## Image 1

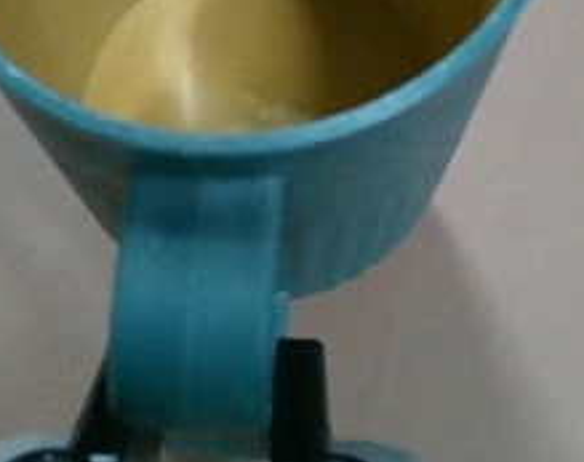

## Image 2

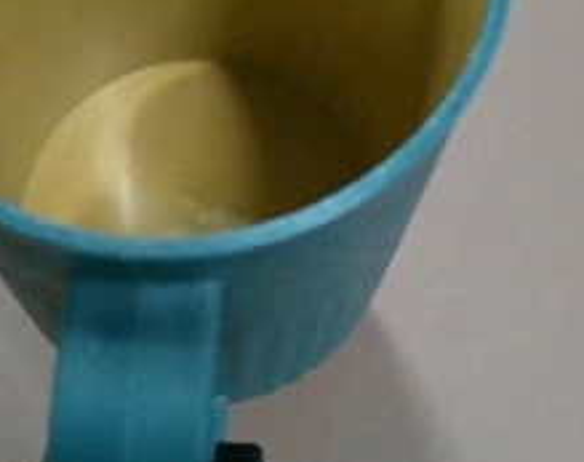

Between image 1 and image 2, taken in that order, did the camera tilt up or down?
up
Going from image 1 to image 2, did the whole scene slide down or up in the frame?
down
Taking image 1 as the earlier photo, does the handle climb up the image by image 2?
no
